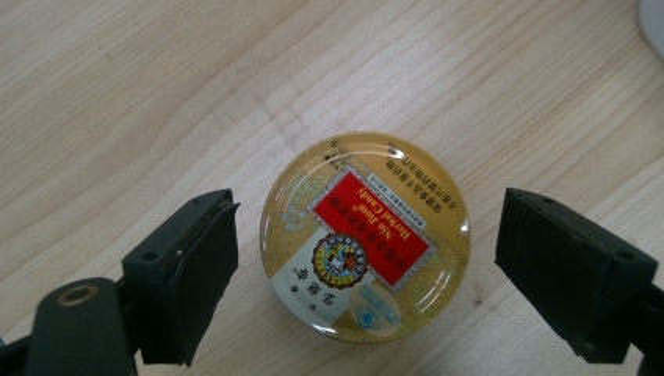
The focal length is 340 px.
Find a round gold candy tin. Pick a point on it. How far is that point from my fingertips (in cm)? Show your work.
Where the fingertips would meet: at (361, 210), depth ≈ 11.4 cm
Round gold candy tin: at (365, 235), depth ≈ 11.6 cm
Forward = object depth - fingertip depth = 11.6 - 11.4 = 0.2 cm
Right of the fingertips ≈ 0.2 cm
Down from the fingertips ≈ 0.9 cm
Distance = sqrt(forward^2 + right^2 + down^2) = sqrt(0.2^2 + 0.2^2 + 0.9^2) = 0.9 cm
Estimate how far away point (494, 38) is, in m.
0.142
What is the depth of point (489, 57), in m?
0.142
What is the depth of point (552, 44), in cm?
14.1
